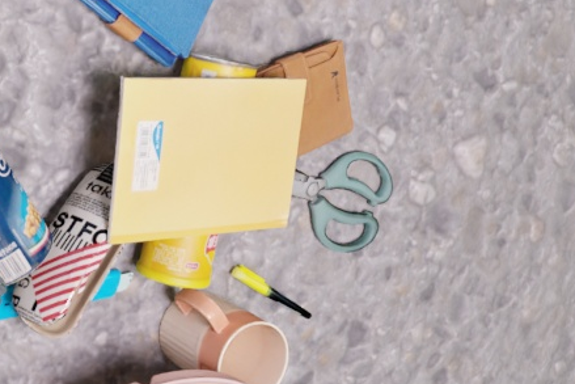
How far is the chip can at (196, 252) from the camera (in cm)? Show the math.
Edges: (221, 58), (169, 286)
Actual span across the line of sight ≈ 21.7 cm
Apparent span = √((221 - 169)² + (286 - 58)²) = 234 px
Focal length ≈ 1200 px
Depth = focal length × actual span / apparent span = 1200 × 21.7 / 234 = 111.3 cm
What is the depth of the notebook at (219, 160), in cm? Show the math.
Edges: (114, 159), (297, 159)
Actual span across the line of sight ≈ 16.2 cm
Apparent span = 297 - 114 = 183 px
Depth = focal length × actual span / apparent span = 1200 × 16.2 / 183 = 106.2 cm
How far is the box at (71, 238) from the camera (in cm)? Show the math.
Edges: (112, 165), (26, 324)
Actual span across the line of sight ≈ 16.1 cm
Apparent span = √((112 - 26)² + (324 - 165)²) = 181 px
Depth = focal length × actual span / apparent span = 1200 × 16.1 / 181 = 106.7 cm
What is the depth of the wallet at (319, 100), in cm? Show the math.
Edges: (294, 52), (337, 140)
Actual span across the line of sight ≈ 9.7 cm
Apparent span = √((337 - 294)² + (140 - 52)²) = 98 px
Depth = focal length × actual span / apparent span = 1200 × 9.7 / 98 = 118.8 cm
